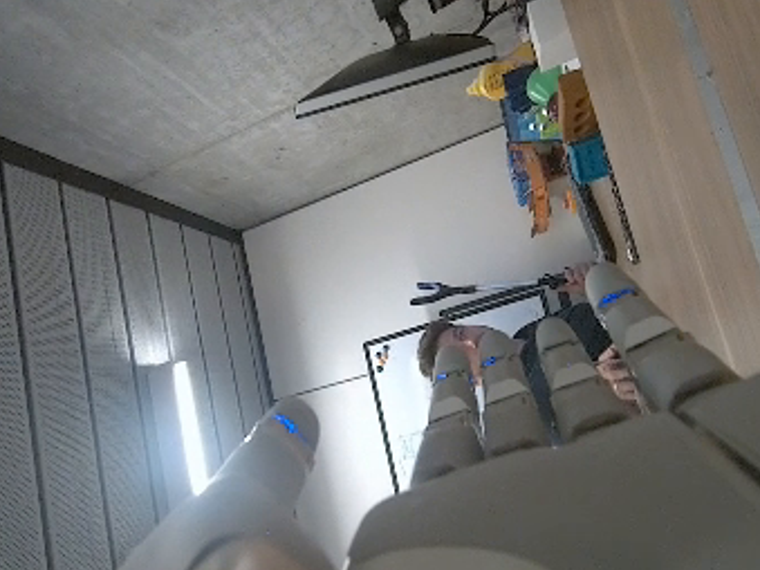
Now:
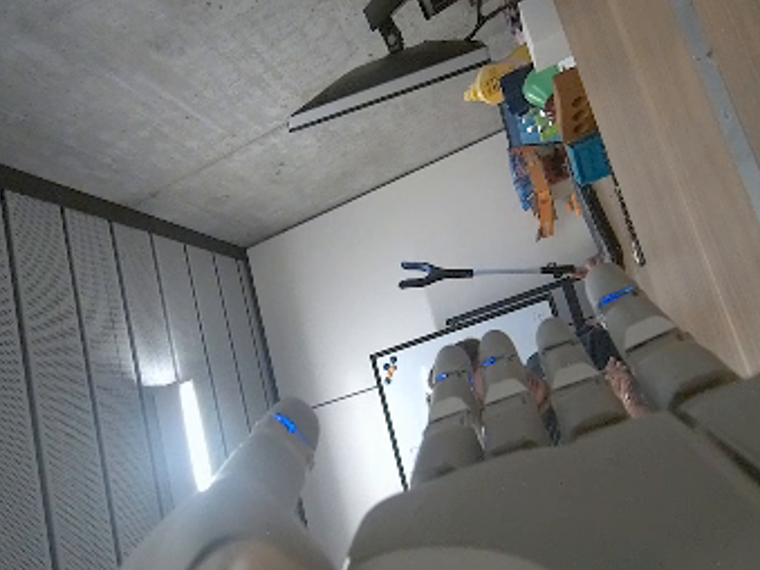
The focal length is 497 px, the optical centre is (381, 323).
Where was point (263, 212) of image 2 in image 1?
[261, 196]
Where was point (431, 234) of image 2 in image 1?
[427, 226]
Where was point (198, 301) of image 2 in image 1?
[193, 284]
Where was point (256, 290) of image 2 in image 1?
[251, 275]
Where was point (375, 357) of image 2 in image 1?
[367, 345]
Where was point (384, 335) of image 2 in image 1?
[377, 323]
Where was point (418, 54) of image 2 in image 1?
[424, 48]
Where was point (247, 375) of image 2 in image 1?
[240, 359]
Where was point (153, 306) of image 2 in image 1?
[149, 287]
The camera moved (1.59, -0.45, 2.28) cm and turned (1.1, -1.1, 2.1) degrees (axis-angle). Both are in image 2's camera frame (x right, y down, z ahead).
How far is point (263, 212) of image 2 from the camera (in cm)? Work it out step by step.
In image 1: (261, 196)
Lens distortion: small, but non-square pixels can throw off triangulation
Estimated depth ~ 243.7 cm
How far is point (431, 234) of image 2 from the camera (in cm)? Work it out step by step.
In image 1: (427, 226)
Lens distortion: small, but non-square pixels can throw off triangulation
Estimated depth ~ 241.5 cm
